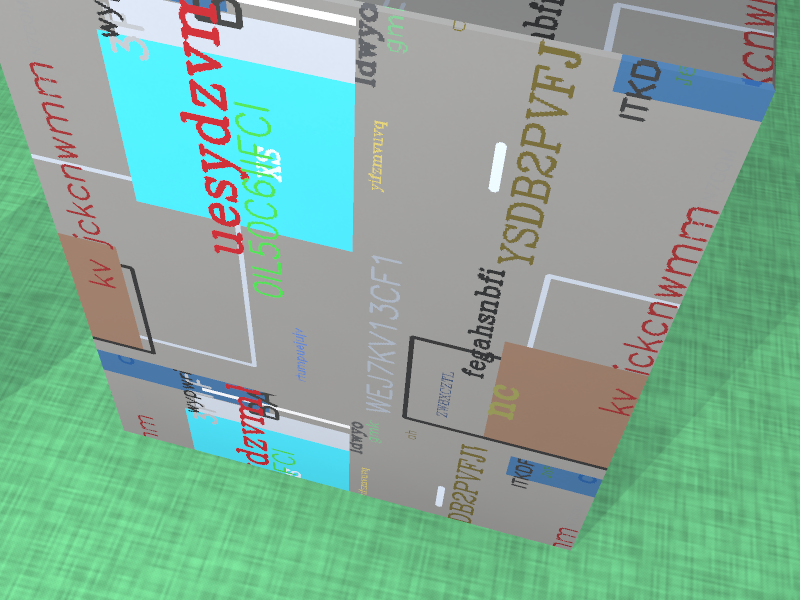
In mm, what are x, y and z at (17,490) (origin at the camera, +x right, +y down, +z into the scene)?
(-130, 65, 324)

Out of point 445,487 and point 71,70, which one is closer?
point 71,70

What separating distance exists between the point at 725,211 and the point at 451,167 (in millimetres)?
260

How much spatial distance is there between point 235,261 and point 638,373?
0.107m

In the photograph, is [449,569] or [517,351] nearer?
[517,351]

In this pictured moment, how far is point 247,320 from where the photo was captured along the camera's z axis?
267 mm

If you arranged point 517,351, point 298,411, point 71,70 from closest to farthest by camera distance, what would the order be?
point 71,70 → point 517,351 → point 298,411

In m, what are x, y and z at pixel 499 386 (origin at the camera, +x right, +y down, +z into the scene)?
(0.027, 0.024, 0.259)

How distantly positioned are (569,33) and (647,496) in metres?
0.205

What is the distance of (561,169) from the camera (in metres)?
0.196

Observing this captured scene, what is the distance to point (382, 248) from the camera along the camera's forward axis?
0.229 metres

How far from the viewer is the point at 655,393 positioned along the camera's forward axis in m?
0.362

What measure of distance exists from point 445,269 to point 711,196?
6.5 centimetres

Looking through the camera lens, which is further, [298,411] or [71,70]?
[298,411]

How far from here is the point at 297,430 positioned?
30.7 cm

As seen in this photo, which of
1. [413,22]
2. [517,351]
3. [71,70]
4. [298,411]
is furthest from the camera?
[298,411]

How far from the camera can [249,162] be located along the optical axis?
0.718 feet

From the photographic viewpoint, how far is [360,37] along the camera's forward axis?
184mm

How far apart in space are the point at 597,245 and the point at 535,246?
1.4 centimetres

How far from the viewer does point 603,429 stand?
0.858ft

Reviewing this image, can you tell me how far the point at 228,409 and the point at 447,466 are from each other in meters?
0.073

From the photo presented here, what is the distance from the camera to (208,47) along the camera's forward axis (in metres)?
0.196

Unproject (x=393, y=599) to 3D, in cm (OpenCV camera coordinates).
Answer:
(-0.2, 9.6, 30.7)
